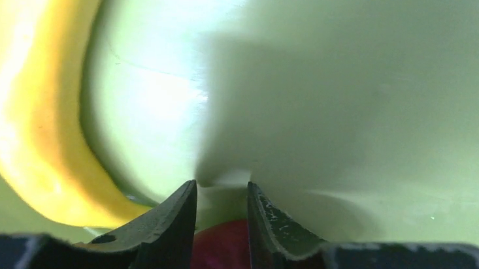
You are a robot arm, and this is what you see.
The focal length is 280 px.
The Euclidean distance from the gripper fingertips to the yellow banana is 102 mm.
